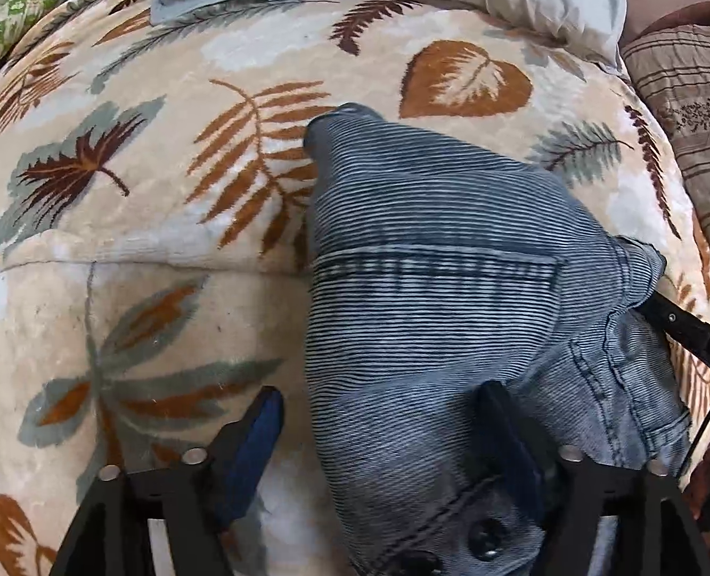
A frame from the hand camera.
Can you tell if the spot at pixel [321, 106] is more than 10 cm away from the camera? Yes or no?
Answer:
yes
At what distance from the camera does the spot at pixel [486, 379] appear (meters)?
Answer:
0.094 m
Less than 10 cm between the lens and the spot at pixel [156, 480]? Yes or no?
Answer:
yes
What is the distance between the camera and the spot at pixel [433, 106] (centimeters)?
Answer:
18.2 cm
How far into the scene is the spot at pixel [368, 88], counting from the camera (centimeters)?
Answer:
17.9 cm
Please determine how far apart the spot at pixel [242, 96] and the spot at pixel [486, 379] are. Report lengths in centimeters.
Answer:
19.4 cm
